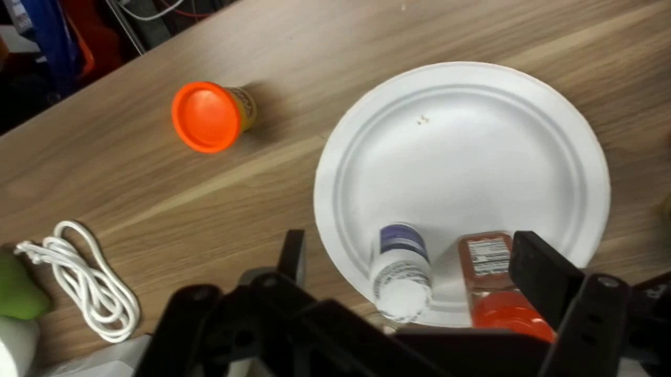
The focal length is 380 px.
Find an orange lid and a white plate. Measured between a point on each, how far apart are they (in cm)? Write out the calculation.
Orange lid: at (206, 111), depth ≈ 27.9 cm
White plate: at (462, 155), depth ≈ 30.4 cm
Difference in the image plane ≈ 19.6 cm
Depth difference = 30.4 - 27.9 = 2.5 cm
Straight-line distance = √(difference in the image plane² + depth difference²) = √(19.6² + 2.5²) = 19.8 cm
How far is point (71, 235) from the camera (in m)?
0.409
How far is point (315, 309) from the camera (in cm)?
9.5
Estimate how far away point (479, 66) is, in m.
0.266
